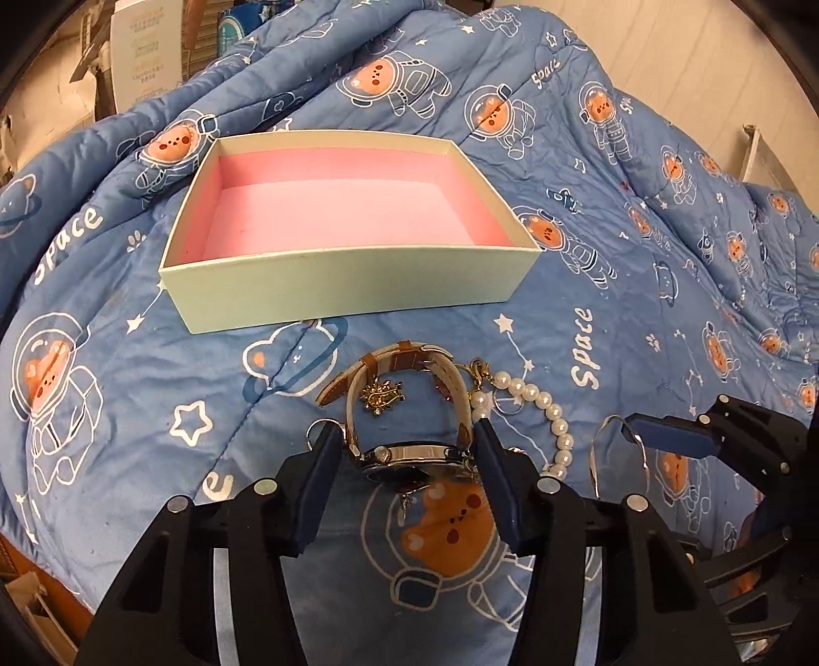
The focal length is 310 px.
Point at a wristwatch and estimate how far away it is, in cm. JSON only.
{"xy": [408, 468], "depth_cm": 11.4}
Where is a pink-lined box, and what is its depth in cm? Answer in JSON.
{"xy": [305, 223], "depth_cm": 20.3}
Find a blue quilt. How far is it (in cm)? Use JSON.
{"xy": [669, 290], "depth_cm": 27.6}
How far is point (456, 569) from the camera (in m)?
0.109
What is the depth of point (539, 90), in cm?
27.5
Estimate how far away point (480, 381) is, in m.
0.168
